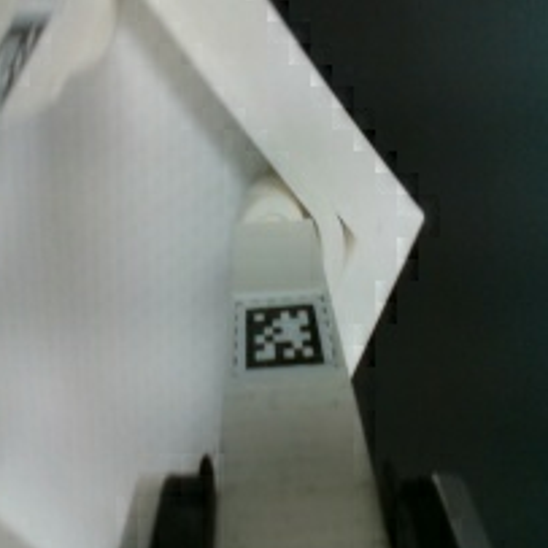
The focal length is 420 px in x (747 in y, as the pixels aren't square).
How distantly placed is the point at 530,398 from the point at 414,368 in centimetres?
6.4

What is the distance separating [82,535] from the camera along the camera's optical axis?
0.765ft

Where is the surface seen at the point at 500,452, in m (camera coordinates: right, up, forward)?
(0.124, -0.055, 0.234)

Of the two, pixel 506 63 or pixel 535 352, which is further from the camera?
pixel 535 352

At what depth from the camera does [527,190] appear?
0.686 ft

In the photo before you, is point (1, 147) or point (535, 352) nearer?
point (1, 147)

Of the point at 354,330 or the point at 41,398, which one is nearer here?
the point at 354,330

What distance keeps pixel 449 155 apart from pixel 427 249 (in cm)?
2.7

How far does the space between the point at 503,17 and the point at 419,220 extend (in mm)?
69

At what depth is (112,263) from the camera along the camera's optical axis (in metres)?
0.208

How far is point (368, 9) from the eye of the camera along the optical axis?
19.2 centimetres

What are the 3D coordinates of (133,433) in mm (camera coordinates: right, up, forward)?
(-74, -47, 223)

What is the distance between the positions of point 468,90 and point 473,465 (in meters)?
0.114

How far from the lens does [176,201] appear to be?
204 millimetres

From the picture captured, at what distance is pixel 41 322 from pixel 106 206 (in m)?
0.048

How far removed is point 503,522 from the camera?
24.2 cm

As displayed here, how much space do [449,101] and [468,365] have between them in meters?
0.079

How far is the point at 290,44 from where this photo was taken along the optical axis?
6.59 inches

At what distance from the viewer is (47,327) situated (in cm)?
21.2

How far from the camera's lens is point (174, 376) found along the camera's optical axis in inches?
8.62

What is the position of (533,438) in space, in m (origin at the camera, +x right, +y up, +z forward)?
(0.141, -0.050, 0.233)
